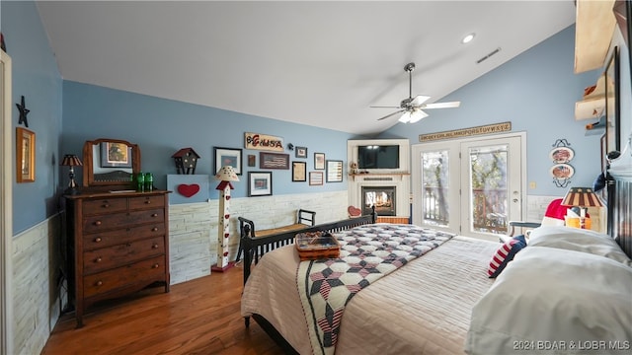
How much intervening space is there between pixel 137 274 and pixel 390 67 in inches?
153

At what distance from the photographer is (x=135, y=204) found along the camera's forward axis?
2.31 metres

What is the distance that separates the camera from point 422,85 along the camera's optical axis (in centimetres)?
372

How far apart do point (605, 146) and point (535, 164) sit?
4.69 feet

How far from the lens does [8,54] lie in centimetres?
125

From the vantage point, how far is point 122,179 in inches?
98.9

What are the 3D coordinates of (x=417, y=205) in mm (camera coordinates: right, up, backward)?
(2088, -581, -4664)

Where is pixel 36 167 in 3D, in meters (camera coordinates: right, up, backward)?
(-2.01, 0.07, -1.62)

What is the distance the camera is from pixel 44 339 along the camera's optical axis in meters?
1.76

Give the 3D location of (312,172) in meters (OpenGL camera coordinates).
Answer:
(-0.07, 0.11, -4.48)

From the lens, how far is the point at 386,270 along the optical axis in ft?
4.86

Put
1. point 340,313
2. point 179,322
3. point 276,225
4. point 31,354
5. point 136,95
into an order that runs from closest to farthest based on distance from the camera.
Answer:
point 340,313, point 31,354, point 179,322, point 136,95, point 276,225

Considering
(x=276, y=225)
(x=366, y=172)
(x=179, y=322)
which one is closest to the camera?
(x=179, y=322)

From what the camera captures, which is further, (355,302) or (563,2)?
(563,2)

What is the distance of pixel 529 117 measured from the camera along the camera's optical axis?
11.2ft

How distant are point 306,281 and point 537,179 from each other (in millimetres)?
3958

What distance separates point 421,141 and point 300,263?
398cm

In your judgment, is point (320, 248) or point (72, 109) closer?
point (320, 248)

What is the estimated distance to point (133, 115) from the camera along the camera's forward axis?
2.65m

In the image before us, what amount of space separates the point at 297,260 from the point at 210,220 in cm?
202

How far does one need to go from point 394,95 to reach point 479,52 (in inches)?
48.7

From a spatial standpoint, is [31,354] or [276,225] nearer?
[31,354]

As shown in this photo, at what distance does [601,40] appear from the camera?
1.75 metres
